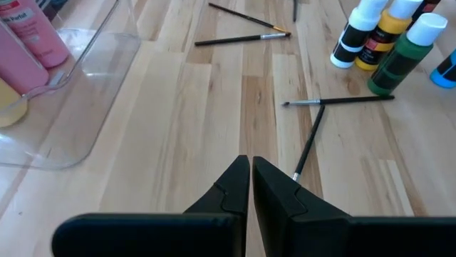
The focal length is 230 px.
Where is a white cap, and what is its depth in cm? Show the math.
Location: (423, 33)
Edge pixels: (416, 20), (437, 36)
Size in the image = sqrt((437 - 416)**2 + (36 - 20)**2) = 26 px
True size ~ 2.6 cm
Depth = focal length * true size / size in the image = 230 * 2.6 / 26 = 23.0 cm
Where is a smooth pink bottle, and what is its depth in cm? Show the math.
Location: (23, 15)
Edge pixels: (22, 39), (46, 17)
Size in the image = sqrt((46 - 22)**2 + (39 - 17)**2) = 33 px
True size ~ 4.0 cm
Depth = focal length * true size / size in the image = 230 * 4.0 / 33 = 27.9 cm
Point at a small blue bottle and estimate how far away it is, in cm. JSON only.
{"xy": [444, 73], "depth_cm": 30.7}
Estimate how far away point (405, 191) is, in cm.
23.8
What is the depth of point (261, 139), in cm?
26.7
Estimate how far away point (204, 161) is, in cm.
25.1
